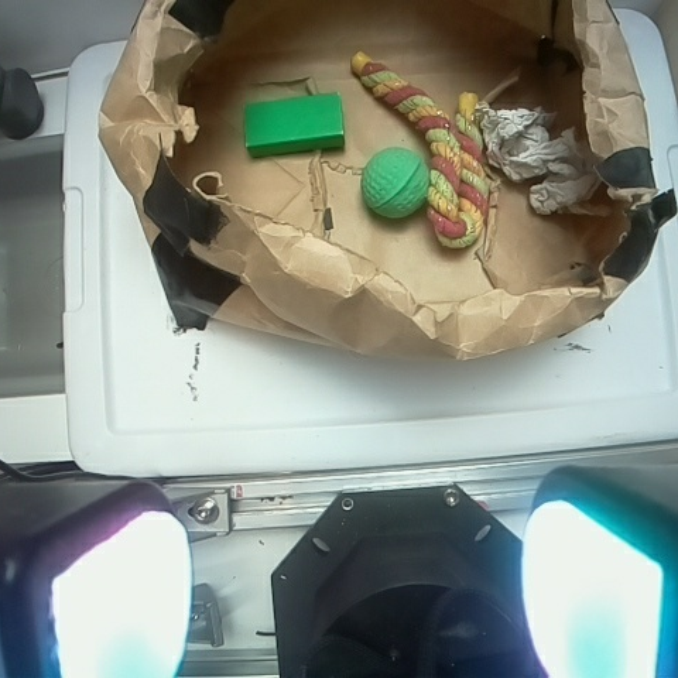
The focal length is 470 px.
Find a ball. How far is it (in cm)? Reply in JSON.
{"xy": [396, 184], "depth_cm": 26.4}
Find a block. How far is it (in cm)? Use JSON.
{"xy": [294, 126], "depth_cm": 28.8}
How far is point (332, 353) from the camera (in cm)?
29.0
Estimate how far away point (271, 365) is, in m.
0.29
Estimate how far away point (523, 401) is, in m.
0.28
